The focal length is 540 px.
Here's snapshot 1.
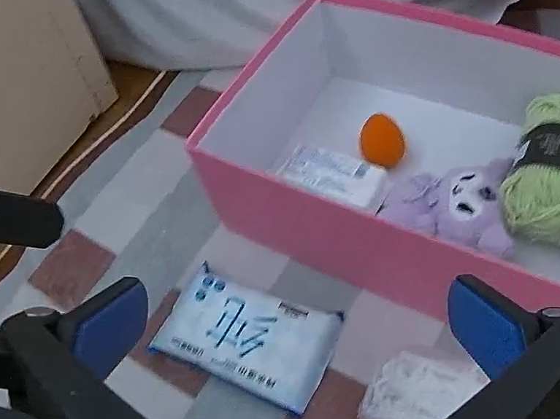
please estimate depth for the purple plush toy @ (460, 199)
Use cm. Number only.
38.8
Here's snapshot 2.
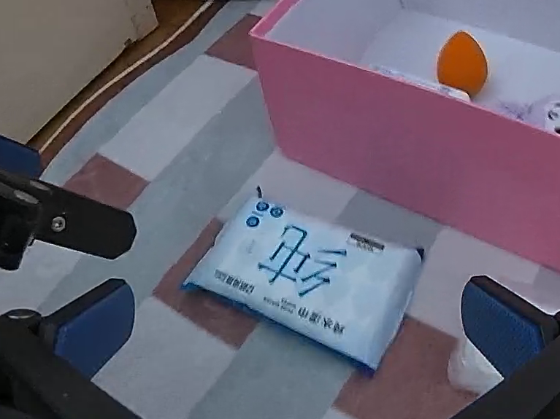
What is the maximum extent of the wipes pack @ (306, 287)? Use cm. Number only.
12.0
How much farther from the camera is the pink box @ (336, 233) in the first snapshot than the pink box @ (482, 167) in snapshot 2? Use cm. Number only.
7.5
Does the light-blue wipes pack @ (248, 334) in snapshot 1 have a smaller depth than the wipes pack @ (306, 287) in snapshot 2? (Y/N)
N.
